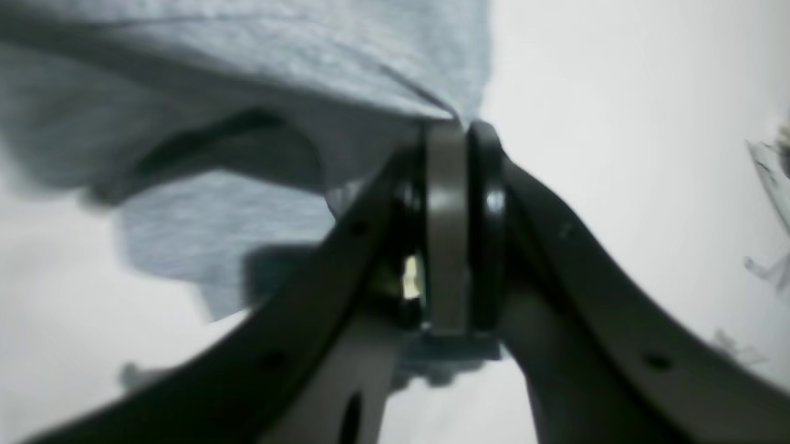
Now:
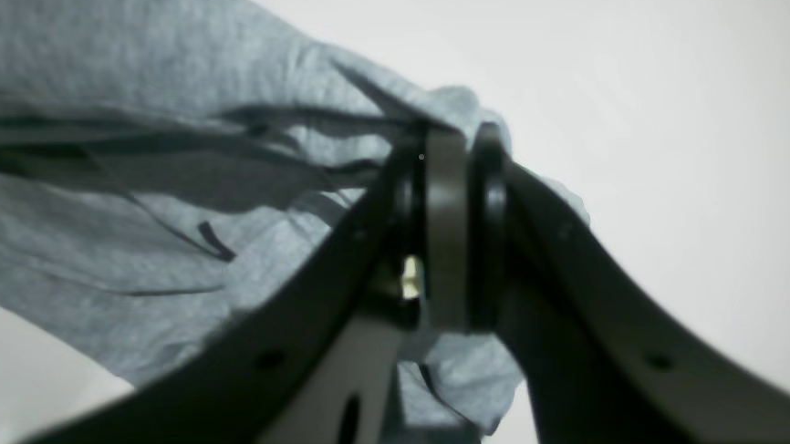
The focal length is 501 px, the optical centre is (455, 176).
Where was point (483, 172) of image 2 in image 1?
on the gripper
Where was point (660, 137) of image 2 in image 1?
out of view
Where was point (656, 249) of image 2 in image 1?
out of view
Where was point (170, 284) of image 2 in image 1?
out of view
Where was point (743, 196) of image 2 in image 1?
out of view
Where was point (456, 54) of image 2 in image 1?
out of view
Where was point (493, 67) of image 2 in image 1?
out of view
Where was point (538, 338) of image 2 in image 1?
on the gripper
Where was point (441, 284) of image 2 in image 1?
on the gripper
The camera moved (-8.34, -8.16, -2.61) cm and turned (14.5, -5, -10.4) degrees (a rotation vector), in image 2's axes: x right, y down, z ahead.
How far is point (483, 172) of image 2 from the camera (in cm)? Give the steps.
Same point in image 1: it moves with the camera, so can't triangulate
Estimated depth ≈ 9.6 cm
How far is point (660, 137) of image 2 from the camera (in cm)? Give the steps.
Same point in image 1: out of view, so can't triangulate
Estimated depth ≈ 33.6 cm
